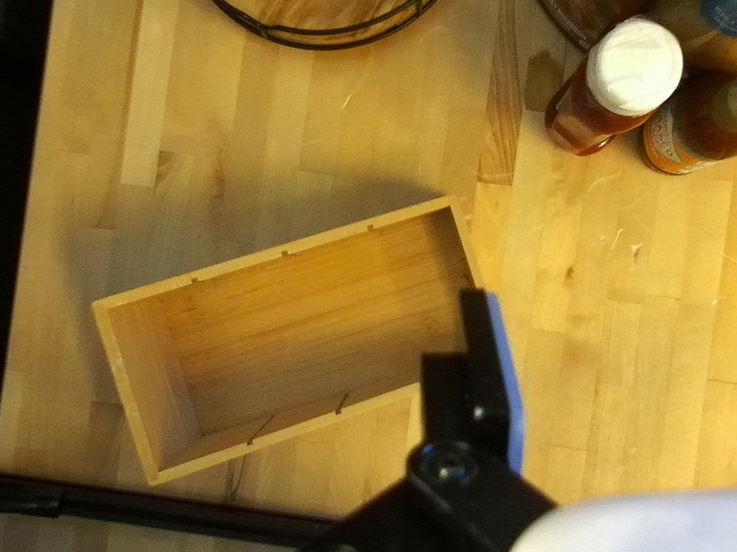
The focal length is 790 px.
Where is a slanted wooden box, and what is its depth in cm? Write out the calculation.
Position in the image: (267, 343)
Endpoints: (119, 394), (475, 284)
Size in the image = √((475 - 119)² + (394 - 284)²) = 373 px
Physical size ≈ 27.0 cm
Depth = focal length · physical size / size in the image = 790 · 27.0 / 373 = 57.2 cm
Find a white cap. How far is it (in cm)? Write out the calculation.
Position in the image: (635, 57)
Endpoints: (600, 102), (670, 33)
Size in the image = √((670 - 600)² + (102 - 33)²) = 98 px
Physical size ≈ 5.8 cm
Depth = focal length · physical size / size in the image = 790 · 5.8 / 98 = 46.8 cm
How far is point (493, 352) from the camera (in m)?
0.12
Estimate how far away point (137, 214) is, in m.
0.63
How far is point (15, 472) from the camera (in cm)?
63.1
